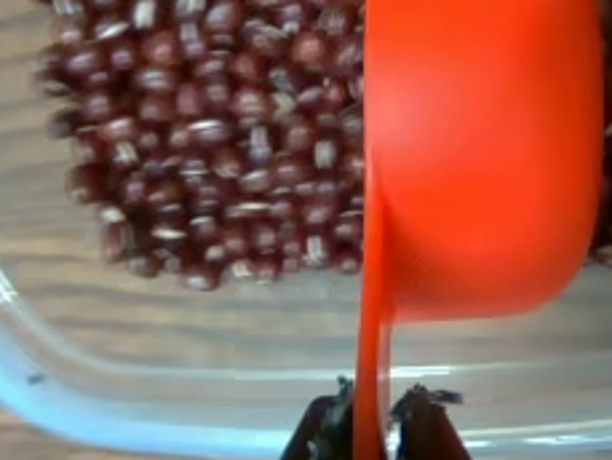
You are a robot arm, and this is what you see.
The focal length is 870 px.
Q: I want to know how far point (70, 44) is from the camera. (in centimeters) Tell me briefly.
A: 16.2 centimeters, roughly.
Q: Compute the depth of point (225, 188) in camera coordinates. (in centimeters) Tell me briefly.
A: Roughly 16.2 centimeters.
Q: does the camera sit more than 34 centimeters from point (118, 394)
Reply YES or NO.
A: NO
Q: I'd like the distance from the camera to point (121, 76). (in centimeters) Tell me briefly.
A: 16.2 centimeters or so.
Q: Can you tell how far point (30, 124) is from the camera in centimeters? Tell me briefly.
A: Its depth is about 22.2 centimeters.
